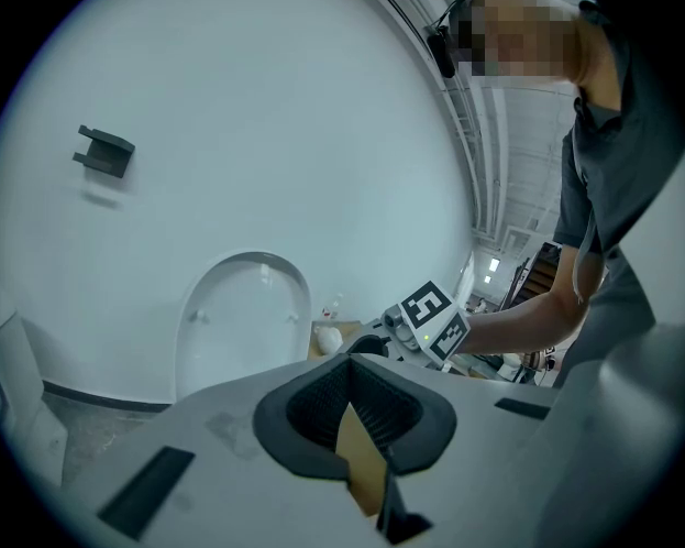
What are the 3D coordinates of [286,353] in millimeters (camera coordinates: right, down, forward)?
(-177, 252, 481)

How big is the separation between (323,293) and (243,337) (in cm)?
39.4

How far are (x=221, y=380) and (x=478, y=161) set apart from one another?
8.097 feet

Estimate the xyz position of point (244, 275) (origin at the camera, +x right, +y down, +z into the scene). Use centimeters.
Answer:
(-22.7, 0.4, 35.3)

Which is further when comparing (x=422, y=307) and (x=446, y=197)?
(x=446, y=197)

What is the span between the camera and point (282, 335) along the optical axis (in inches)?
18.15

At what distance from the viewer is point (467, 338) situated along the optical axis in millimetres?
218

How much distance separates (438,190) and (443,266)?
0.974 m

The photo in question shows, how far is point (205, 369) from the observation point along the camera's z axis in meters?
0.299

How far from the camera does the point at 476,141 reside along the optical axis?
3.424 feet

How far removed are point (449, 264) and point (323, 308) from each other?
1.920m

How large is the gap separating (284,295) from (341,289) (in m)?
0.375

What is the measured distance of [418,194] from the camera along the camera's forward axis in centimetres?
96.6

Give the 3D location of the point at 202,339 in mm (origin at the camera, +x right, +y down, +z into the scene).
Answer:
(-313, 147, 294)

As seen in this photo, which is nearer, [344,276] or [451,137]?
[344,276]

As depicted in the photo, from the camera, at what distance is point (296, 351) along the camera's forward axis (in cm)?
49.5

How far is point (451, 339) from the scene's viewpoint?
16.8 centimetres

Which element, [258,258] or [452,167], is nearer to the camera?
[258,258]

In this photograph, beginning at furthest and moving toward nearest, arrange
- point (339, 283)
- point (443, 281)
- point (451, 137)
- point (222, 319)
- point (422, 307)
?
point (443, 281)
point (451, 137)
point (339, 283)
point (222, 319)
point (422, 307)

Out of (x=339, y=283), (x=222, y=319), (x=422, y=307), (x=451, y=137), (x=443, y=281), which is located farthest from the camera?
(x=443, y=281)

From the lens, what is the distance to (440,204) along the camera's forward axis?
4.038 feet

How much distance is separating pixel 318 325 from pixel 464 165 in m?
2.198

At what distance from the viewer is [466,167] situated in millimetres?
1461
